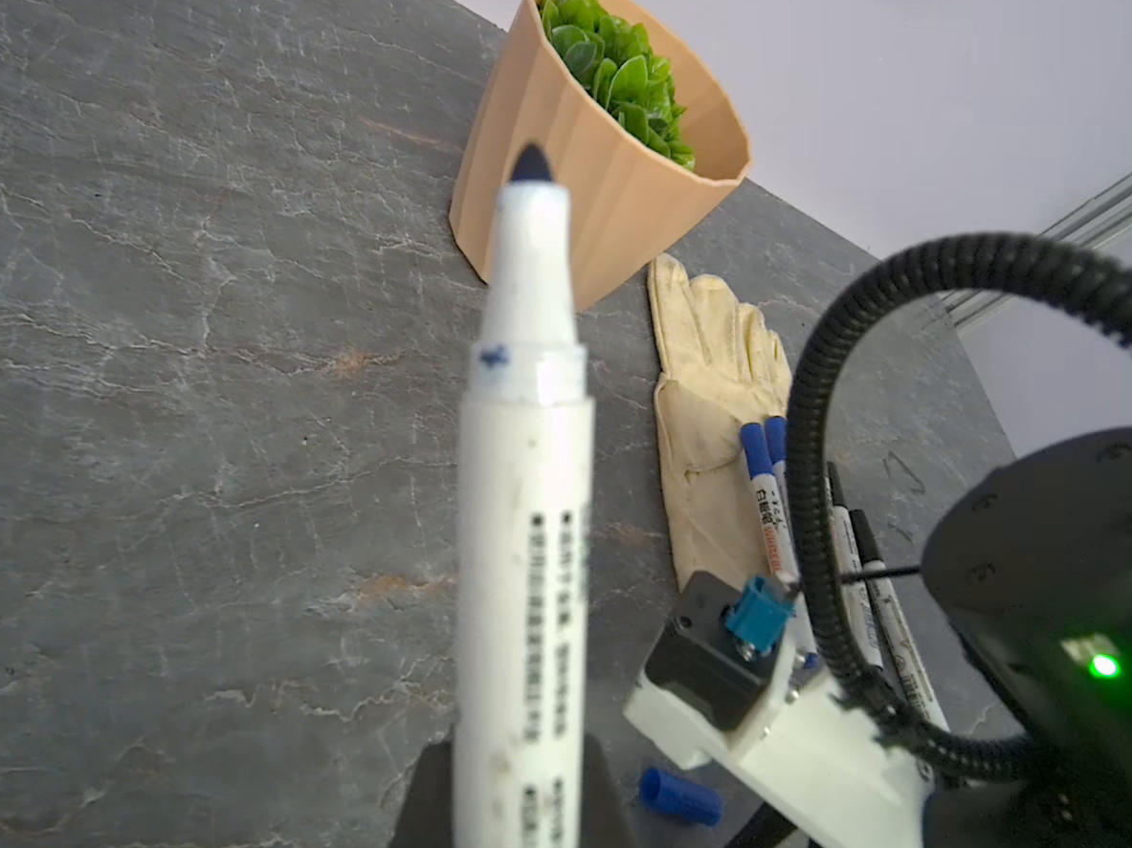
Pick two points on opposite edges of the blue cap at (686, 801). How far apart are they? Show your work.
Real size: about 3.9 cm
Edges: (639, 783), (722, 815)
Size in the image = sqrt((722 - 639)^2 + (815 - 783)^2) = 89 px
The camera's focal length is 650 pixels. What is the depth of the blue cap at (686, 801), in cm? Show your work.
Distance from the camera = focal length * real size / size in the image = 650 * 3.9 / 89 = 28.5 cm
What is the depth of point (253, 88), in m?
0.356
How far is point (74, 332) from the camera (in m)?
0.244
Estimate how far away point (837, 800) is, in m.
0.183
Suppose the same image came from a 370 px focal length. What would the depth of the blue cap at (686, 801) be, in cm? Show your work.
Distance from the camera = focal length * real size / size in the image = 370 * 3.9 / 89 = 16.2 cm
